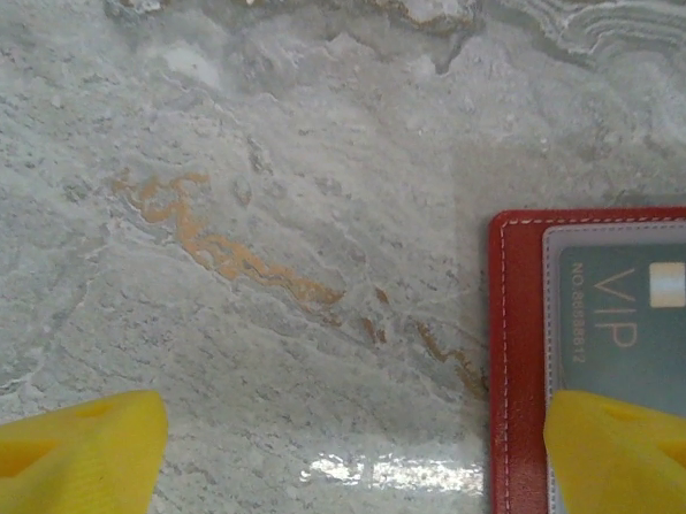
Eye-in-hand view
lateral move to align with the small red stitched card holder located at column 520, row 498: right by 4.4 centimetres
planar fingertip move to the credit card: right by 6.8 centimetres / up by 1.5 centimetres
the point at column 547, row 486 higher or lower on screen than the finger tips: lower
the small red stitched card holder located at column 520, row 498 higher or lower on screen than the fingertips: lower
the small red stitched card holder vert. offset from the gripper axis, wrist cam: down by 4.0 centimetres
